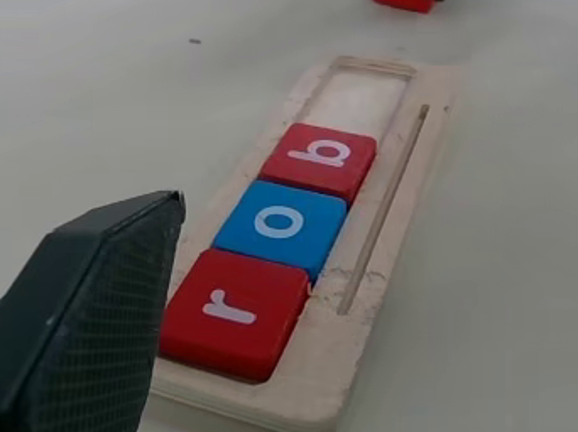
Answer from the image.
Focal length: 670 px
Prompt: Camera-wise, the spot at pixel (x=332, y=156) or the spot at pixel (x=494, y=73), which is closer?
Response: spot at pixel (x=332, y=156)

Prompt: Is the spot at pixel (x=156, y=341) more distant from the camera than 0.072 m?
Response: yep

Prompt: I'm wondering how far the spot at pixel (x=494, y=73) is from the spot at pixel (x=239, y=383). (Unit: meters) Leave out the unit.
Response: 0.175

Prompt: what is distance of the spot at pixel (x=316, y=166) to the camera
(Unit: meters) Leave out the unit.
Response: 0.201

